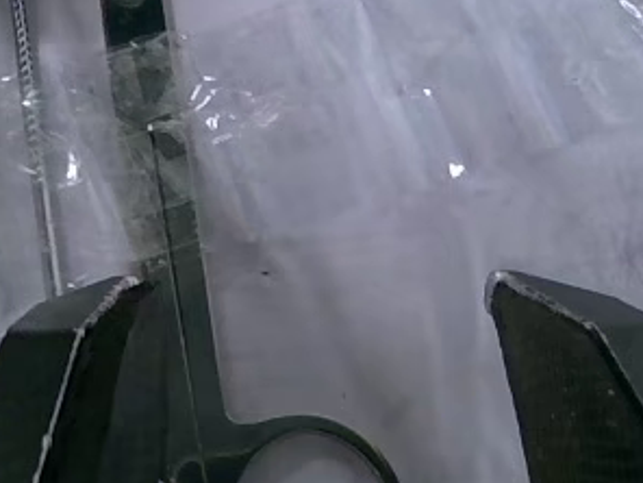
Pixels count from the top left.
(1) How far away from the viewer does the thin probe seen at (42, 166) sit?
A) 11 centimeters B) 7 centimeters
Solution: A) 11 centimeters
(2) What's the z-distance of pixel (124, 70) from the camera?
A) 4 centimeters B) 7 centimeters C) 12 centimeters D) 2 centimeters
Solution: C) 12 centimeters
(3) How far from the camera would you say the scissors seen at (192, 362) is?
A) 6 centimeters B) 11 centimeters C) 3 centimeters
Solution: B) 11 centimeters
